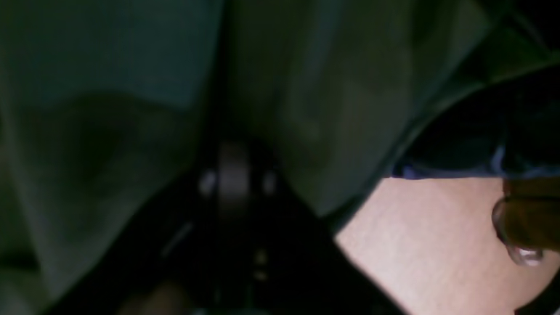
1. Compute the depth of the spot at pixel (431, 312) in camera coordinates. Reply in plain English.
The estimated depth of the spot at pixel (431, 312) from the camera is 1.23 m.
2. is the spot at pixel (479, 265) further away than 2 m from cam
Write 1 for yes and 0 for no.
0
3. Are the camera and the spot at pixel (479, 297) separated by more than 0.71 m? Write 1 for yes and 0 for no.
1
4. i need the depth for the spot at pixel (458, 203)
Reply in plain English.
The photo places the spot at pixel (458, 203) at a depth of 1.30 m.
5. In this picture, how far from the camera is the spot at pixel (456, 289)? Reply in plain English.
The estimated depth of the spot at pixel (456, 289) from the camera is 1.28 m.
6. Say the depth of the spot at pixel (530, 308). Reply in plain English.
In camera coordinates, the spot at pixel (530, 308) has a depth of 1.43 m.
